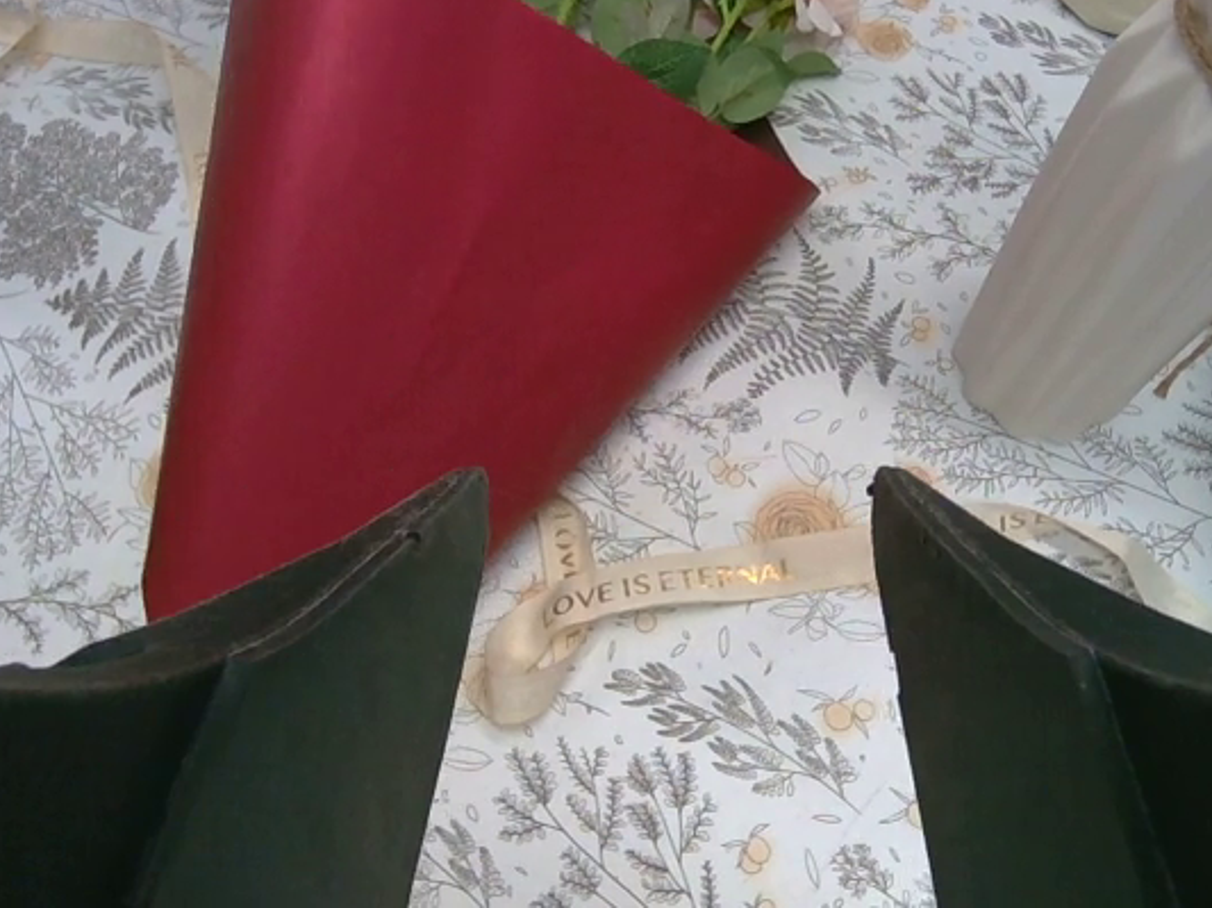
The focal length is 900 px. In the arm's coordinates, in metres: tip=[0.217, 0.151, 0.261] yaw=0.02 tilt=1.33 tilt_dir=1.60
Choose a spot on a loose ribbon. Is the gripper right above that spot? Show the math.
Loose ribbon: at (710, 570)
Spot straight below the gripper: (709, 680)
Gap right in the picture ≈ 0.001 m
Gap up in the picture ≈ 0.046 m
Picture right, in the arm's axes = (cos(yaw), sin(yaw)) = (cos(0.02), sin(0.02)) = (1.000, 0.020)
Picture up, in the arm's axes = (-sin(yaw), cos(yaw)) = (-0.020, 1.000)
Move = gap right × picture right + gap up × picture up = 0.001 × (1.000, 0.020) + 0.046 × (-0.020, 1.000) = (0.000, 0.046) m
Target = tip + move = (0.217, 0.151) + (0.000, 0.046) = (0.217, 0.197) m
Distance to move = √(0.000² + 0.046²) = 0.046 m
Lined up (within 0.02 m)? 0.046 ≥ 0.02, so no
